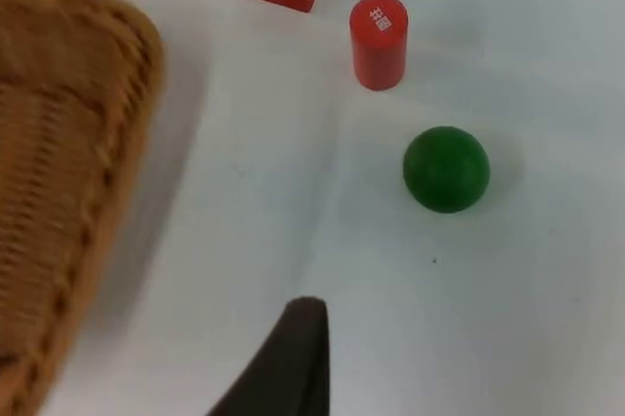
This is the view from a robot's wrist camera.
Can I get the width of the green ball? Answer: It's about 4.3cm across.
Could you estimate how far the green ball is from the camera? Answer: 34.9cm.
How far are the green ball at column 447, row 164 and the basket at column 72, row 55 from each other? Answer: About 19.4cm, straight-line.
